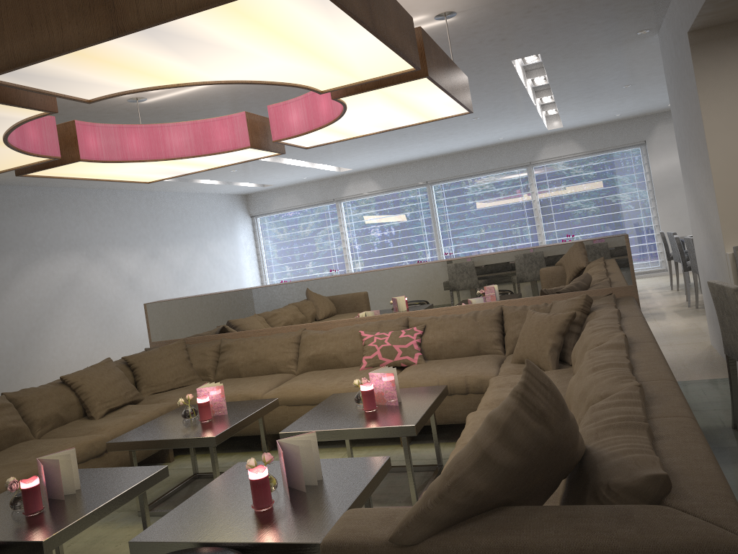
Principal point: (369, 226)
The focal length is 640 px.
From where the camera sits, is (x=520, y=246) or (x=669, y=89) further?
(x=520, y=246)

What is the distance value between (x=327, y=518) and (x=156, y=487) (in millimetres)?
2210

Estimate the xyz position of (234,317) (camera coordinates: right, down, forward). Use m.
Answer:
(-1.06, 0.71, 5.00)

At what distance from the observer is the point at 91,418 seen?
3977mm

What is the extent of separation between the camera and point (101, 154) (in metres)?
3.60

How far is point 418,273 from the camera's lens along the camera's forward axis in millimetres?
4506

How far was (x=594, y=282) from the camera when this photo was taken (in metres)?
4.12

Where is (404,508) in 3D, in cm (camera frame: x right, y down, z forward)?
(8, 62, 139)

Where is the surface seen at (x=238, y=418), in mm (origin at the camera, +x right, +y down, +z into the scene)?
(-679, 1001, 3326)

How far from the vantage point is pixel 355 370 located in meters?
4.18

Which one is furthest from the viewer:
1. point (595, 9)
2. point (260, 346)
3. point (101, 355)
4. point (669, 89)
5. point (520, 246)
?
point (520, 246)

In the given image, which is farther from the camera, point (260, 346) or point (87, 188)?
point (87, 188)

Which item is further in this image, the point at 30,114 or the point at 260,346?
the point at 260,346

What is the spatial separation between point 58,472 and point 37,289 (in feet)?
18.3

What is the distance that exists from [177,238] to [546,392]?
369 inches

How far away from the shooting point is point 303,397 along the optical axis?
3.88 metres

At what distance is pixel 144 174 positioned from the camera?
169 inches

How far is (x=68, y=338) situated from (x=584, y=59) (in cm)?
654

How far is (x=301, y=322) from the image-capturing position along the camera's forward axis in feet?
15.8

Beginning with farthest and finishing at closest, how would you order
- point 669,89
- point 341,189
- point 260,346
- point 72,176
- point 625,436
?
1. point 341,189
2. point 669,89
3. point 260,346
4. point 72,176
5. point 625,436

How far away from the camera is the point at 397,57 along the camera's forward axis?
8.13 ft

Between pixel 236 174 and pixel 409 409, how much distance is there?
271 inches

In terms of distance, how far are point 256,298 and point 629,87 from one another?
16.4 feet
